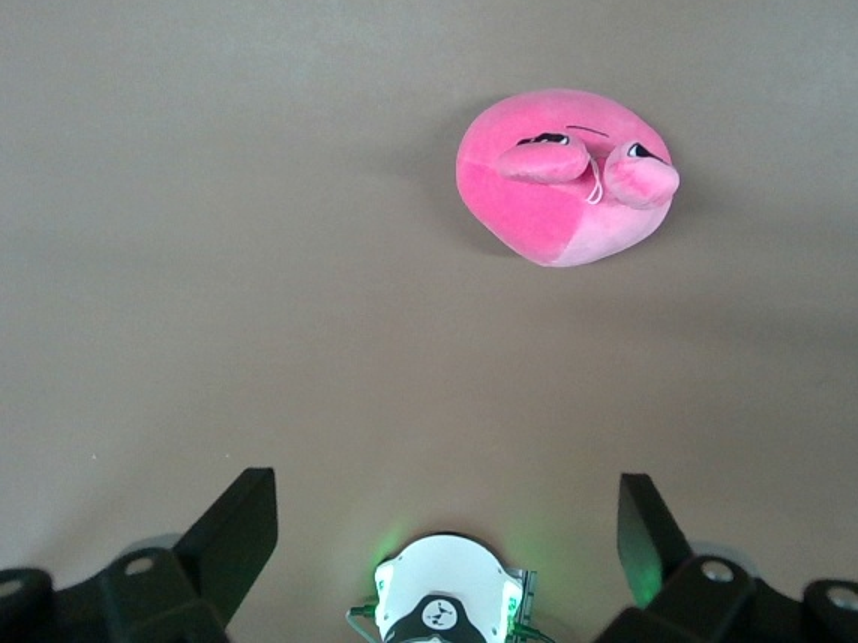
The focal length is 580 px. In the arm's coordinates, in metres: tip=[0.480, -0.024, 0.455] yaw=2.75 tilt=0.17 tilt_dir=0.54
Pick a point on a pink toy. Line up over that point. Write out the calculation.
Pink toy: at (564, 171)
Spot straight below the gripper: (519, 253)
Error right in the image ~ 0.039 m
Error up in the image ~ 0.086 m
Image right, in the arm's axes = (cos(yaw), sin(yaw)) = (cos(2.75), sin(2.75)) = (-0.924, 0.382)
Image up, in the arm's axes = (-sin(yaw), cos(yaw)) = (-0.382, -0.924)
Move = error right * image right + error up * image up = 0.039 * (-0.924, 0.382) + 0.086 * (-0.382, -0.924) = (-0.069, -0.065) m
Goal = tip + move = (0.480, -0.024) + (-0.069, -0.065) = (0.411, -0.089) m
Distance to move = sqrt((-0.069)**2 + (-0.065)**2) = 0.095 m
Already lined up (within 0.02 m)? 0.095 >= 0.02, so no
